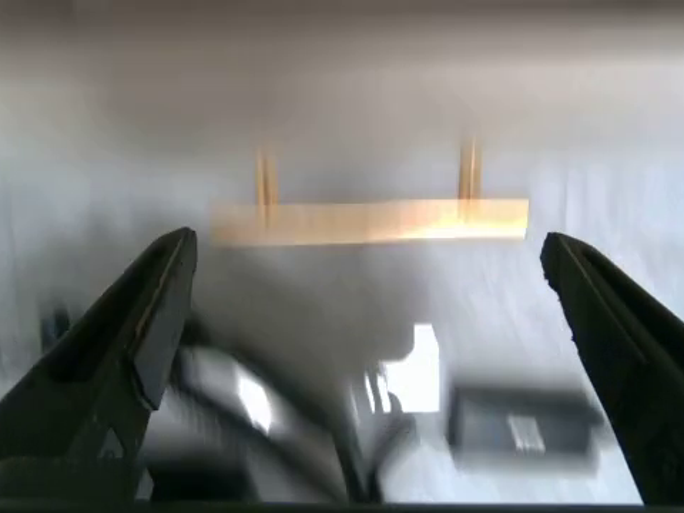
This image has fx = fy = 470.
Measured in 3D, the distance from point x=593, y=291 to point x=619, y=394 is 2 centimeters.
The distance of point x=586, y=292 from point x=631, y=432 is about 3 centimeters.
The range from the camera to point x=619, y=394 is 8 centimeters.
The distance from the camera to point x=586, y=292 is 9 centimeters.
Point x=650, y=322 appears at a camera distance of 8 centimeters.
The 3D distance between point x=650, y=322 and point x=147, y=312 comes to 9 centimeters.
